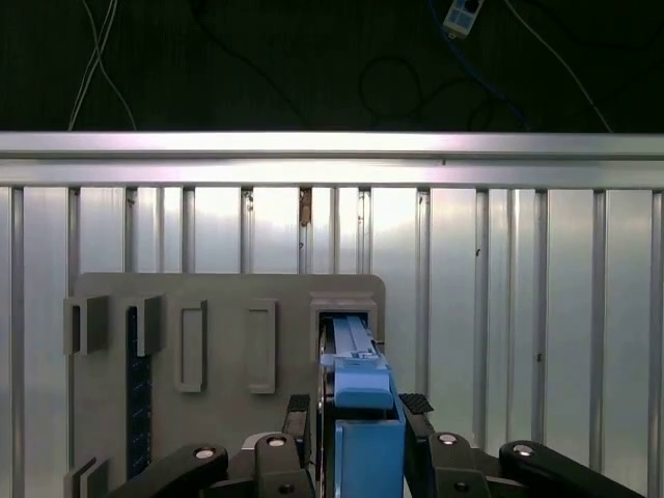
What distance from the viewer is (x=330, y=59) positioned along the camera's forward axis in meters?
1.096

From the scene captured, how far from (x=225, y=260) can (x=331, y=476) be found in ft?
0.597

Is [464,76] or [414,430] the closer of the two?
[414,430]

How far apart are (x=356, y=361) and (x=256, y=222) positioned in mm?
160

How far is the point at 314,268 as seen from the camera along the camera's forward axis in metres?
0.279

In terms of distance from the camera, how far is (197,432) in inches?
10.71

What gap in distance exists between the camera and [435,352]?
0.914ft

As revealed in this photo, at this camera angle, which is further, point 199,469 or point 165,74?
point 165,74

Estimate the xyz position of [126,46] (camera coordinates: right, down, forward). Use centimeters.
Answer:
(-55.3, -56.4, 110.8)

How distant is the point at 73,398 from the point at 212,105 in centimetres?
97.2

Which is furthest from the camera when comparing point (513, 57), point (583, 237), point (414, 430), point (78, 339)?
point (513, 57)

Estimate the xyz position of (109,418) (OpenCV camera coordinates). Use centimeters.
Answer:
(-14.8, 11.1, 27.4)

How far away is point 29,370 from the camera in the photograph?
28.2cm

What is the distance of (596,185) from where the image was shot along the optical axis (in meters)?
0.274

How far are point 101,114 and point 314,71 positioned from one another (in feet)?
1.946

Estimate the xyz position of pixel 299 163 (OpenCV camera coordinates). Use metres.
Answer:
(-0.020, -0.061, 0.280)

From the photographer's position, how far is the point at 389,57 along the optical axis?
3.588 ft

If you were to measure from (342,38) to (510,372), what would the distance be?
3.443 feet

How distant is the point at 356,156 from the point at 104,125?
108.2 cm

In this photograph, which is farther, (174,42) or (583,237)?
(174,42)

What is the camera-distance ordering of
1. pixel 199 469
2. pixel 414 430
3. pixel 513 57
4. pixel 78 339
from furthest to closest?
pixel 513 57, pixel 78 339, pixel 414 430, pixel 199 469

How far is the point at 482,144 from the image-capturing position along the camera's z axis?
275 mm

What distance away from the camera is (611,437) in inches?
10.86
